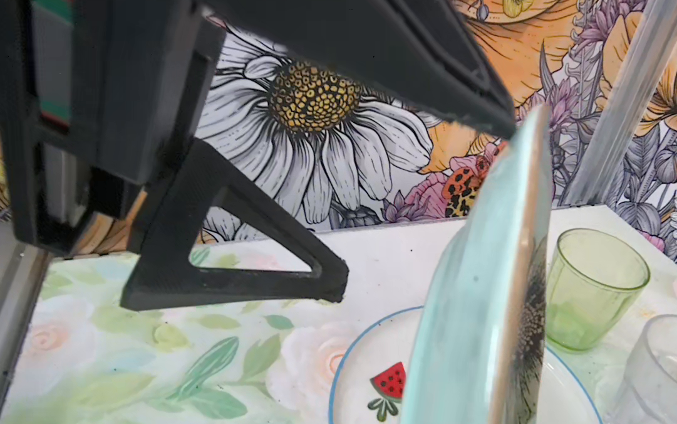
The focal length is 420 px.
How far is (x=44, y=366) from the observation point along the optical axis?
0.35 m

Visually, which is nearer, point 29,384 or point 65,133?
point 65,133

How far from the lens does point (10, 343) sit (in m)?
0.38

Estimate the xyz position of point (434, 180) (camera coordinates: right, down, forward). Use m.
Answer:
(0.139, -0.038, 0.588)

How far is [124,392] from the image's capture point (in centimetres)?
33.4

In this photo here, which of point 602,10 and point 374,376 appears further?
point 602,10

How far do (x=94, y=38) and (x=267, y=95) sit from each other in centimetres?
41.6

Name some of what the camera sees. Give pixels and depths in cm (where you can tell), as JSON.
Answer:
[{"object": "green plate", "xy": [469, 401]}, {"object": "watermelon plate", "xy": [366, 421], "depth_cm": 28.1}]

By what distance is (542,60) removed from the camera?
533mm

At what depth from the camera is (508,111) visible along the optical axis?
0.10 m

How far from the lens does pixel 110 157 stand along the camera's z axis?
3.93 inches

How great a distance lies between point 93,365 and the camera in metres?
0.35

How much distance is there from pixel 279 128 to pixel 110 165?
16.16 inches

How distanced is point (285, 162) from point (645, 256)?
1.567 ft

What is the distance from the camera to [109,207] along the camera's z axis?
14.4cm

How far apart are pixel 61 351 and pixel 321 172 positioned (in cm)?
30.3

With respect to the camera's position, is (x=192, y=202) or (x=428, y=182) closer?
(x=192, y=202)

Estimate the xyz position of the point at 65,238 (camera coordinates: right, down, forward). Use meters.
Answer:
(-0.077, 0.009, 0.139)
